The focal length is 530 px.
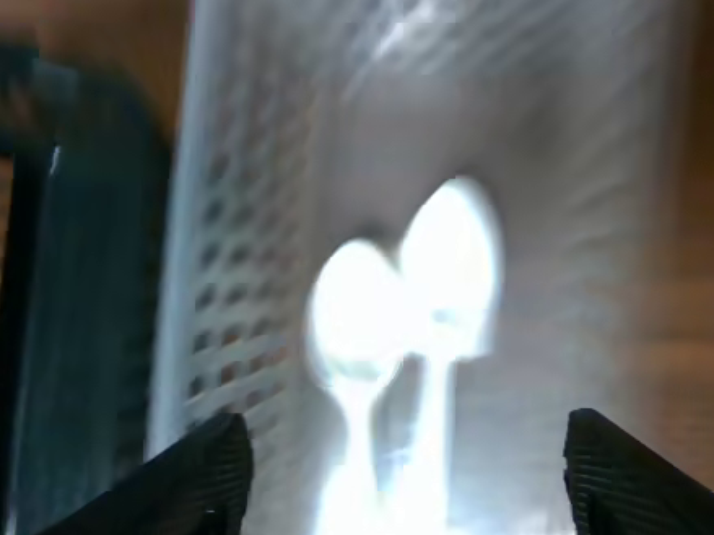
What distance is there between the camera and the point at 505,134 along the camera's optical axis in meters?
0.21

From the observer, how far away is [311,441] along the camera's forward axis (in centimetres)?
23.4

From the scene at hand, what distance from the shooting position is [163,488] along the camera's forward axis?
0.221 feet

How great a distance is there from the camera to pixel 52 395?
26.1 cm

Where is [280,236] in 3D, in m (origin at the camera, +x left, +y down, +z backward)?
(0.030, -0.012, -0.212)

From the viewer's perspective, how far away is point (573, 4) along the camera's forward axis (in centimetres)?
20.5

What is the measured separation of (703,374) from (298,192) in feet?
0.58

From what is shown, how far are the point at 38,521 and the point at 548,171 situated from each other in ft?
0.94

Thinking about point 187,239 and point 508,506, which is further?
point 508,506

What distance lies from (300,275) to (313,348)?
0.106 ft

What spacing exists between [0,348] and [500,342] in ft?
0.73

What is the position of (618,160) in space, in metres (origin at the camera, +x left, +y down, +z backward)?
(-0.104, -0.043, -0.200)

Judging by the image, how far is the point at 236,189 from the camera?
177mm

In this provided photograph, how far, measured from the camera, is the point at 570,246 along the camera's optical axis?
20.6 cm

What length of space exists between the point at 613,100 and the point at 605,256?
0.204 feet

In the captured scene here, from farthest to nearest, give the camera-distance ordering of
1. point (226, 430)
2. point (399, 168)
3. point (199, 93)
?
point (399, 168) > point (199, 93) > point (226, 430)

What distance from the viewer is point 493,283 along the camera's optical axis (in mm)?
214

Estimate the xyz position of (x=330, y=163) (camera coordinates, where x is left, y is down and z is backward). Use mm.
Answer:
(11, -45, -231)

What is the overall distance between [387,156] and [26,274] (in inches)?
6.88

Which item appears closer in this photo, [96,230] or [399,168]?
[399,168]

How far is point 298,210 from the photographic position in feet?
0.74

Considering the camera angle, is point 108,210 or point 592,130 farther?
point 108,210

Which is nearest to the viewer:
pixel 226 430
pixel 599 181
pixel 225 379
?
pixel 226 430
